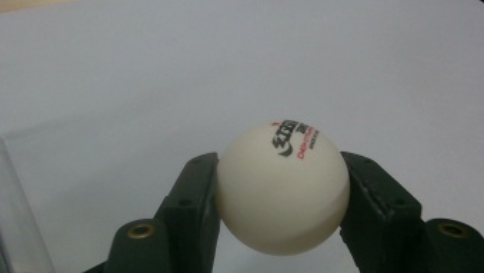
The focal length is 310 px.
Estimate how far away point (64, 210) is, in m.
0.176
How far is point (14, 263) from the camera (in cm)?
15.8
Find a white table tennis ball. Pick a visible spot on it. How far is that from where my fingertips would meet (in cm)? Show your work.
Where the fingertips would meet: pixel (276, 176), depth: about 11.2 cm
White table tennis ball: pixel (283, 176), depth: about 6.8 cm
Ahead = object depth - fingertip depth = 6.8 - 11.2 = -4.4 cm
Right of the fingertips: about -0.3 cm
Down from the fingertips: about -0.3 cm
Straight-line distance = sqrt(ahead^2 + right^2 + down^2) = sqrt((-4.4)^2 + (-0.3)^2 + (-0.3)^2) = 4.4 cm
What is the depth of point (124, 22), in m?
0.269
